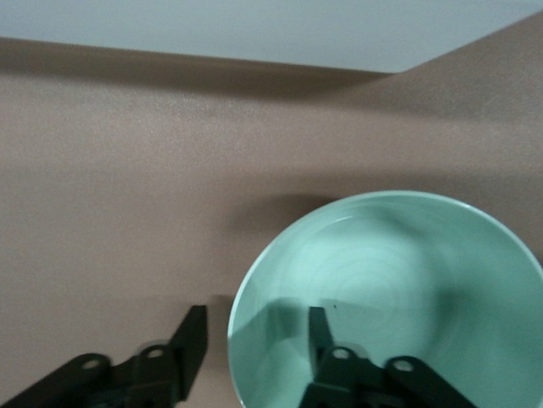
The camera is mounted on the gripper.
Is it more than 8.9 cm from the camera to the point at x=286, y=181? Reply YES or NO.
YES
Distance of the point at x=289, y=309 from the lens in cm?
Approximately 16.8 cm.
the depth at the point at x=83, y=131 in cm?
It's roughly 16.3 cm from the lens.
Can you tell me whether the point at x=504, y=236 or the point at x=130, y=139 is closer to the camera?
The nearer one is the point at x=504, y=236.
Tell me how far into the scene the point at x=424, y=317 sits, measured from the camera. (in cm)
Somewhere near 16.6 cm.
